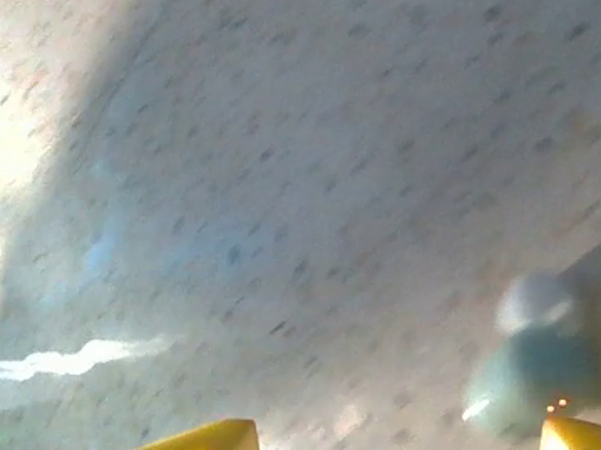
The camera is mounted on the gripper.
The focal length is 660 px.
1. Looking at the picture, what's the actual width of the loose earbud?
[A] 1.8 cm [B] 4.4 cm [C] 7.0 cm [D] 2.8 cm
A
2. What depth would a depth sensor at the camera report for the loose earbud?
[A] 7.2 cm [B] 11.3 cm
B
